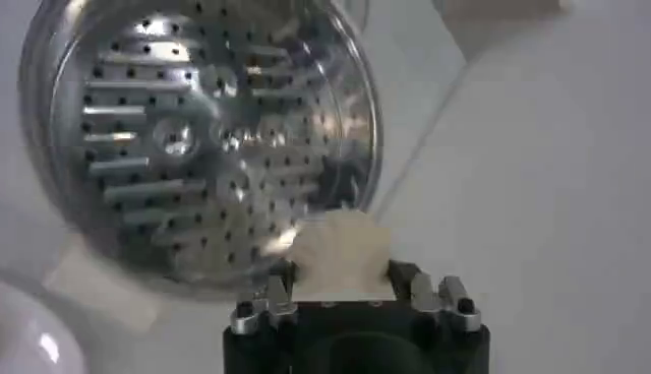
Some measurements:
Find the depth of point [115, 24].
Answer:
28.1 centimetres.
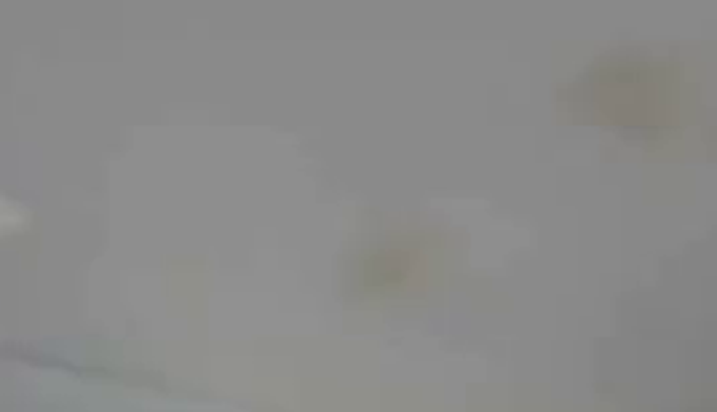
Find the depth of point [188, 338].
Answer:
71.8 centimetres.
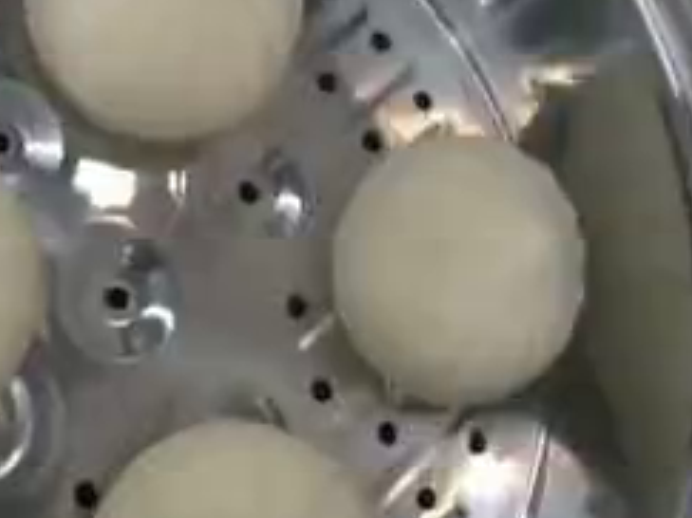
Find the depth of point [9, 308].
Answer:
19.1 centimetres.
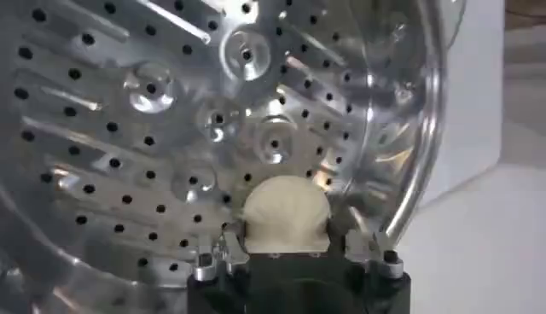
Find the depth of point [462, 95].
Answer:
50.9 centimetres.
